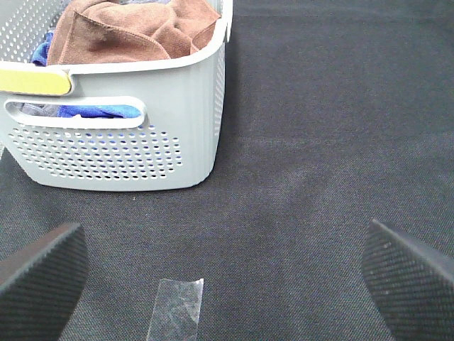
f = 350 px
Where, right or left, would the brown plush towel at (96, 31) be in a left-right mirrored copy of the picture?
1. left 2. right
2. right
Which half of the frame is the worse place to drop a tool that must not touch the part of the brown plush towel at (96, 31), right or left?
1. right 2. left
2. left
